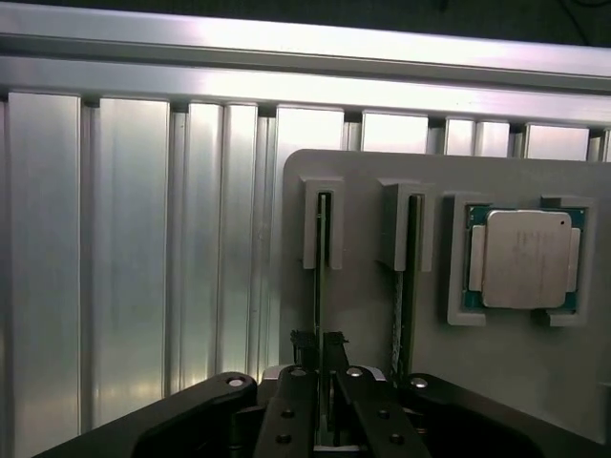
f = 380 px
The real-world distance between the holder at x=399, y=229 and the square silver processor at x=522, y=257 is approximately 58mm.
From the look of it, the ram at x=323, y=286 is 149mm from the camera.
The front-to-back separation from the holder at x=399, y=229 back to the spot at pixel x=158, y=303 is 28mm.
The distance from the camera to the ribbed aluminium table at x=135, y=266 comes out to 176mm.
